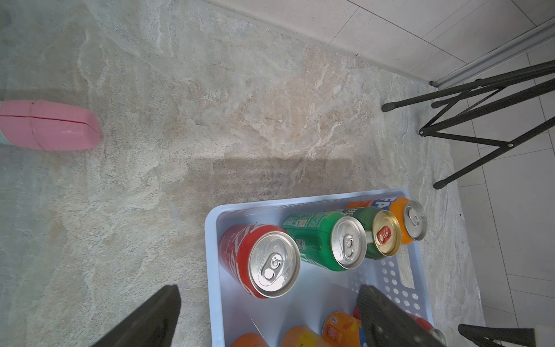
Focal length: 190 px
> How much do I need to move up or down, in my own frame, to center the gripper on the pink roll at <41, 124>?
53 millimeters up
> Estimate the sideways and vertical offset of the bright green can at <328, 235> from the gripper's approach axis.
63 millimeters right / 54 millimeters down
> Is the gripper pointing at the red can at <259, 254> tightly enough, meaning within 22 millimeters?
Nope
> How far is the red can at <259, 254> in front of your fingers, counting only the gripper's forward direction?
63 millimeters
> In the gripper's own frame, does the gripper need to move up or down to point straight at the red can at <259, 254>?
Down
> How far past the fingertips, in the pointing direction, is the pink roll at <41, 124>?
115 millimeters
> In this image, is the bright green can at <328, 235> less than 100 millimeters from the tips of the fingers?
Nope
